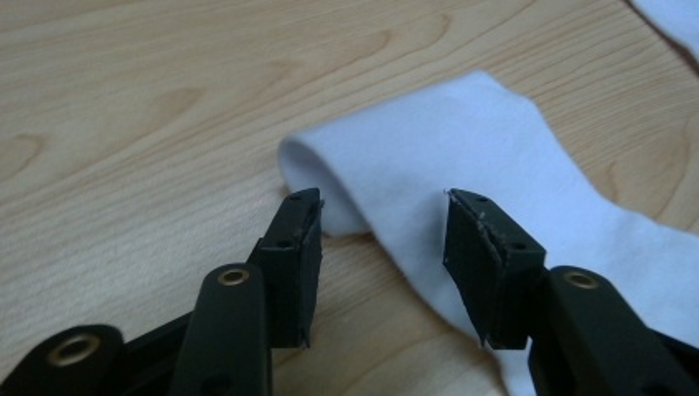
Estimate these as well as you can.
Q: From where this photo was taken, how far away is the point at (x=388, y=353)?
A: I'd say 10.2 centimetres.
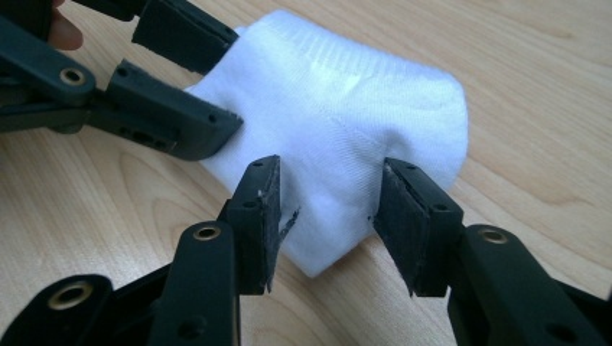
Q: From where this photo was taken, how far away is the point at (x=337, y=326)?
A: I'd say 10.6 centimetres.
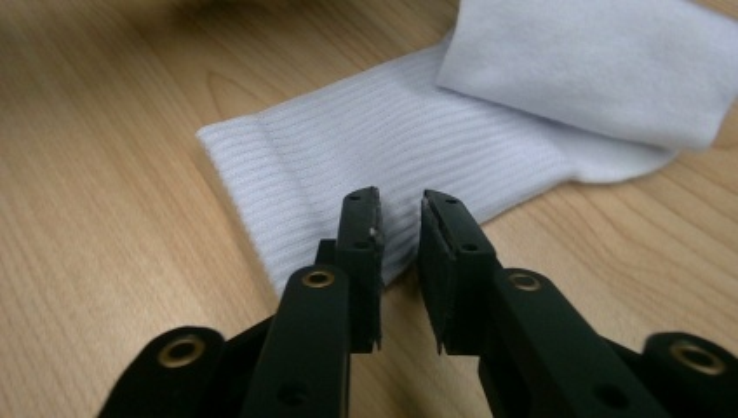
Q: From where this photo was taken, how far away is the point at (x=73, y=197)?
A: I'd say 11.9 centimetres.
